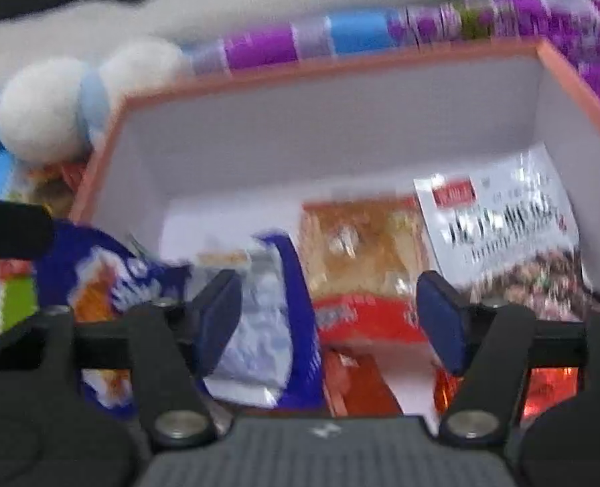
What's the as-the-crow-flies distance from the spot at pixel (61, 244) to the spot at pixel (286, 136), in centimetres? Roughly 20.2 centimetres
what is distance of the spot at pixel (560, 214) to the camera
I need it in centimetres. Roughly 33.9 centimetres
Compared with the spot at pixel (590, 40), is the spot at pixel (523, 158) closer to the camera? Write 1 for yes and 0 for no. 1
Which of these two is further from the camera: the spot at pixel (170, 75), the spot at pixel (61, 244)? The spot at pixel (170, 75)
